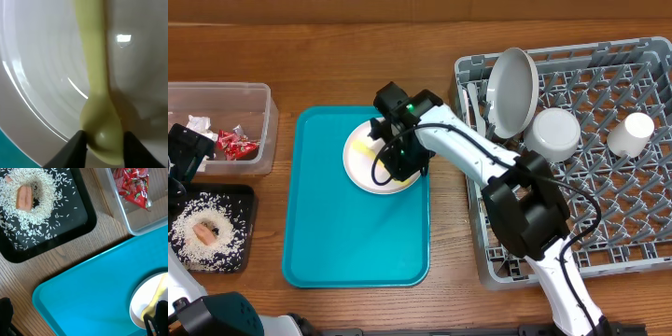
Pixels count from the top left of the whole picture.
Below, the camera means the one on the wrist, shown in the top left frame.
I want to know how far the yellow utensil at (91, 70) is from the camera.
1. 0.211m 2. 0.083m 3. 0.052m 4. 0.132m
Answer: 2. 0.083m
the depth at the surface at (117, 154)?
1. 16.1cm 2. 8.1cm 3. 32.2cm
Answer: 2. 8.1cm
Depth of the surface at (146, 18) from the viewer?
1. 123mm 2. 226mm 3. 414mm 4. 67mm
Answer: 4. 67mm
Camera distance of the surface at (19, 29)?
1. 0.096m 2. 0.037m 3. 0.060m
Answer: 1. 0.096m
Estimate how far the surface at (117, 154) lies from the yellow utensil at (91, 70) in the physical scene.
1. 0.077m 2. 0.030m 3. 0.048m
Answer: 3. 0.048m
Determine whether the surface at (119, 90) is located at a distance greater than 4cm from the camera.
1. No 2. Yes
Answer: 2. Yes
